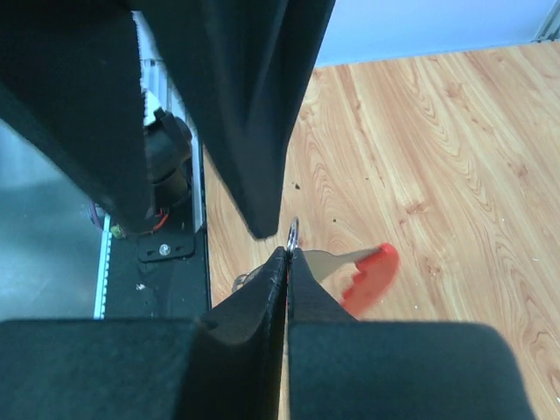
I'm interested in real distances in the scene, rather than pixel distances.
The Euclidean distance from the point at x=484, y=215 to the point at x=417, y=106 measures 22 centimeters.
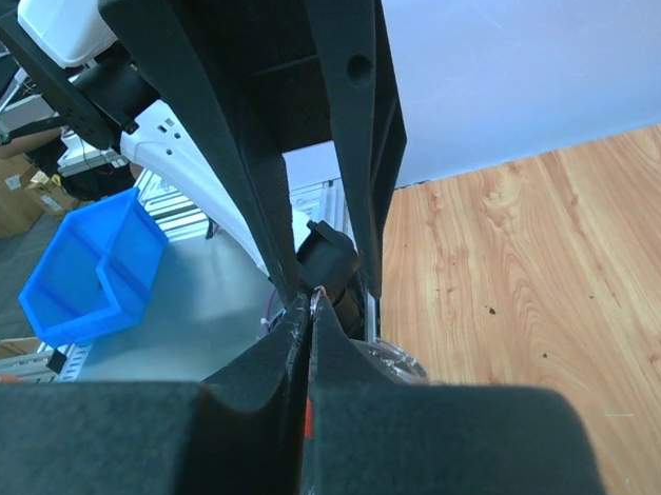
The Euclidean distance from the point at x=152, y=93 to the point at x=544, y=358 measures 46 centimeters.
